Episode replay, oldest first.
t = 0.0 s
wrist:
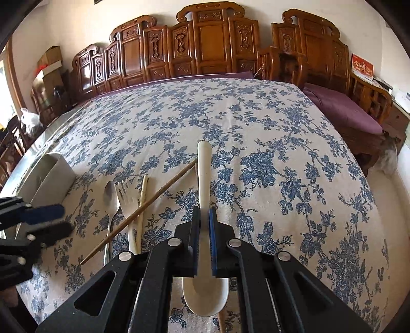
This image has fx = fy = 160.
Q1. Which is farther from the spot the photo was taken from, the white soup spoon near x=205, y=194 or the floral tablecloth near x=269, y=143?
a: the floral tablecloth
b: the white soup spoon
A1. a: the floral tablecloth

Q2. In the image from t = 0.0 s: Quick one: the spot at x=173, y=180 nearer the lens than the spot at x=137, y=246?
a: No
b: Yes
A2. a: No

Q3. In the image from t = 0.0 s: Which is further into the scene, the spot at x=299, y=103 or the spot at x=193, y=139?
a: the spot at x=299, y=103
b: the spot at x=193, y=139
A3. a: the spot at x=299, y=103

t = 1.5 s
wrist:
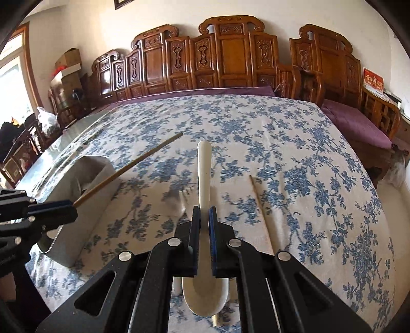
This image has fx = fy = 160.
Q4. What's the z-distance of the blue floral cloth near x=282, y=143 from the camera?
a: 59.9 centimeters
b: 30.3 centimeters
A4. b: 30.3 centimeters

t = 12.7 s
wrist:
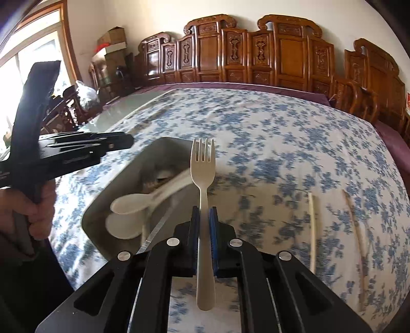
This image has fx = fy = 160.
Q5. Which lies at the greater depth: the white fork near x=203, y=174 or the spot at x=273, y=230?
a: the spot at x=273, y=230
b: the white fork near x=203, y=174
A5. a: the spot at x=273, y=230

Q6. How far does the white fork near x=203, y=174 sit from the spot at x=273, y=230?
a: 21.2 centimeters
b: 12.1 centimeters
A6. b: 12.1 centimeters

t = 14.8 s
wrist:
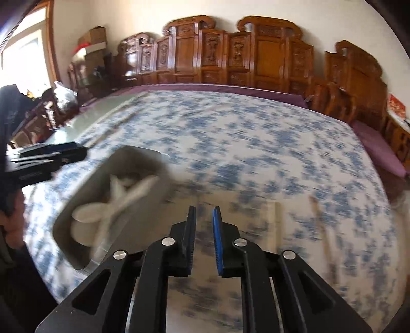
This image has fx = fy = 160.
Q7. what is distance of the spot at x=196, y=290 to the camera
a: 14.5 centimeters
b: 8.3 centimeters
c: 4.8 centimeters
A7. a: 14.5 centimeters

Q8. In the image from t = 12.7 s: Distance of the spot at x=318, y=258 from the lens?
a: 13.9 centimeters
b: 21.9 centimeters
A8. a: 13.9 centimeters

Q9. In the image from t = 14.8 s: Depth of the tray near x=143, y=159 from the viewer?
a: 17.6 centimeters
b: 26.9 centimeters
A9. b: 26.9 centimeters

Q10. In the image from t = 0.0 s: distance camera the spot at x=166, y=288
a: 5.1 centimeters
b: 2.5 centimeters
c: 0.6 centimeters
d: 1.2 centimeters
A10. a: 5.1 centimeters

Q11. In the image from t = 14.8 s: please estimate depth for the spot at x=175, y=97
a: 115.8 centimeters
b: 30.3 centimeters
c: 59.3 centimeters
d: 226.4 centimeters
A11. c: 59.3 centimeters

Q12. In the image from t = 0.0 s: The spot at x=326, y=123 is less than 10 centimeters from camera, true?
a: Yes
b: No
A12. b: No

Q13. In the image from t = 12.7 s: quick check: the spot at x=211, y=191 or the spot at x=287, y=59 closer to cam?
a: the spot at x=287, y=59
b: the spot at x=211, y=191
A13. b: the spot at x=211, y=191

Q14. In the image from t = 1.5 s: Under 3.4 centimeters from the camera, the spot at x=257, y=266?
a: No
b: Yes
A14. a: No

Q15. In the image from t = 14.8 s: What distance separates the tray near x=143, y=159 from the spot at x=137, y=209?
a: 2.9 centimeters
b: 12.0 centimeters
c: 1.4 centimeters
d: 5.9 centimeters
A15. b: 12.0 centimeters

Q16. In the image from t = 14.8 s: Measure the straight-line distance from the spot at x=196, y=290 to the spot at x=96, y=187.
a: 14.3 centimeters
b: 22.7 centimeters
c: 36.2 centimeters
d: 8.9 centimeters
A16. b: 22.7 centimeters

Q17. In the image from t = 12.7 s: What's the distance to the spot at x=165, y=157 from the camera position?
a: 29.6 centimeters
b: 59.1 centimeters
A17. a: 29.6 centimeters

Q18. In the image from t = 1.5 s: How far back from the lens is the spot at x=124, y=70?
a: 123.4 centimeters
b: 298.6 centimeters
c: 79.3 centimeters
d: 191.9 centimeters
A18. a: 123.4 centimeters

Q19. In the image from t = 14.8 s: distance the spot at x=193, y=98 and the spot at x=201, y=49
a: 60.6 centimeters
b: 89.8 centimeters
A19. b: 89.8 centimeters

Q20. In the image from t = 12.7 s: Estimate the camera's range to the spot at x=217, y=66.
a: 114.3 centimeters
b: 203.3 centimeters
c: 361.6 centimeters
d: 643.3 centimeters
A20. a: 114.3 centimeters

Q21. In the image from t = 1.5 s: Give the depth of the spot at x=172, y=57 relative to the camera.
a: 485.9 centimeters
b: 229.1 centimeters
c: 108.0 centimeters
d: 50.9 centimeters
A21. c: 108.0 centimeters

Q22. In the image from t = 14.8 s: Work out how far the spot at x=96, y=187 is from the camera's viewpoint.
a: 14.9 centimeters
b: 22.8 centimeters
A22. b: 22.8 centimeters

